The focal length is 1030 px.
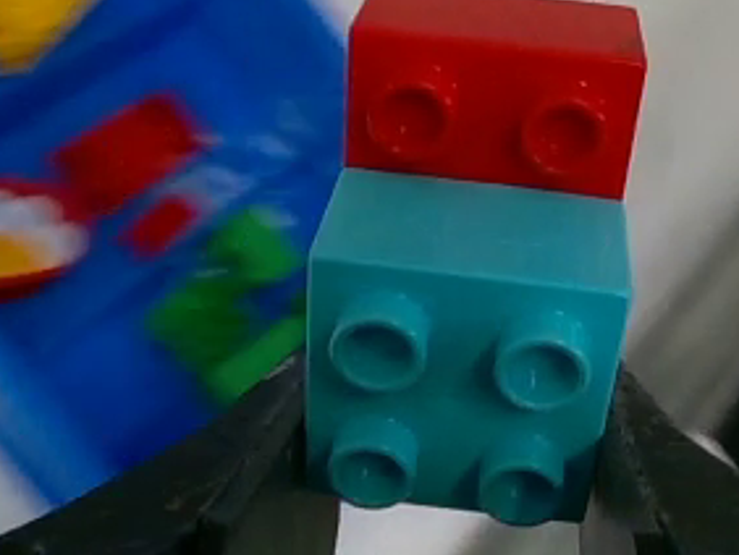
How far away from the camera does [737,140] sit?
2.230 ft

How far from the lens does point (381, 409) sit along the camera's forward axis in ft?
0.35

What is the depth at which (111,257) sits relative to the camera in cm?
44.2

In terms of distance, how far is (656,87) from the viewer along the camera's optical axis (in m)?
0.65

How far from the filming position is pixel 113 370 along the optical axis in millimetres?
433

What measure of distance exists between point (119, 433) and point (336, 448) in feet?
1.10

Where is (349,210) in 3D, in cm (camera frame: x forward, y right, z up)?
(10.8, -0.2, 0.7)

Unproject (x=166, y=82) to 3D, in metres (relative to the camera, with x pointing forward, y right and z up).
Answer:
(0.477, -0.090, 0.088)

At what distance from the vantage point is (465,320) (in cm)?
10.1

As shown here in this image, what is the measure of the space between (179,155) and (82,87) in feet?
0.17

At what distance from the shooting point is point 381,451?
0.348 ft

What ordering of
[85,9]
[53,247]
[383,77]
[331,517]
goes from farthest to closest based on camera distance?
[85,9]
[53,247]
[331,517]
[383,77]

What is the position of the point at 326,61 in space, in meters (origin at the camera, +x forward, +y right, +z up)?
(0.431, -0.017, 0.090)

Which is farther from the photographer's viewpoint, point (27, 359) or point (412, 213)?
point (27, 359)

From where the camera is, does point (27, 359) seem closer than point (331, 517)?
No

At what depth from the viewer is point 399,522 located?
48.1 centimetres

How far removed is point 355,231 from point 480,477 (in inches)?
1.14

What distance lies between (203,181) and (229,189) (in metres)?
0.01

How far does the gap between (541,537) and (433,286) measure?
453 mm

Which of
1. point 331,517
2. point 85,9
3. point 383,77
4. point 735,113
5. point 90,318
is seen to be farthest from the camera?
point 735,113

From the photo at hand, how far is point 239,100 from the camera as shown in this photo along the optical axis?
0.48 m

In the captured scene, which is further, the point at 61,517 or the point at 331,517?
the point at 331,517

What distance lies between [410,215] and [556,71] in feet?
0.07
